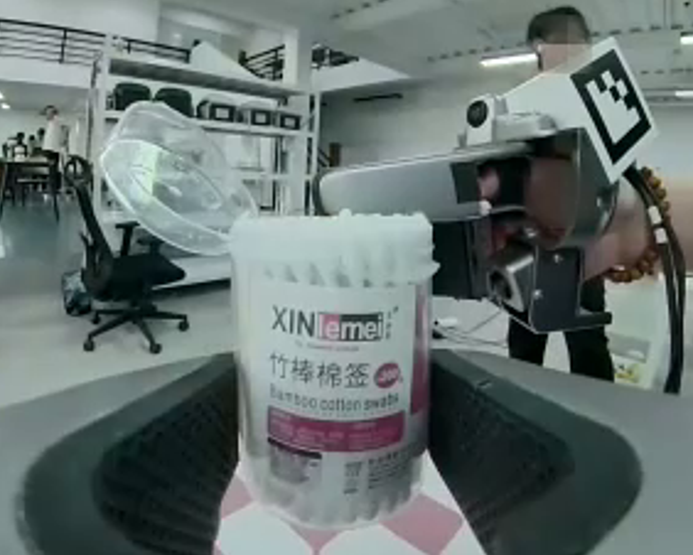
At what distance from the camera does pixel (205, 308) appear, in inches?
112.0
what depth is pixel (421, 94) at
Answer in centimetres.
578.4
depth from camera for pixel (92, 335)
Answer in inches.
79.4
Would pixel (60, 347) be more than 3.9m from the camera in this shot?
No.
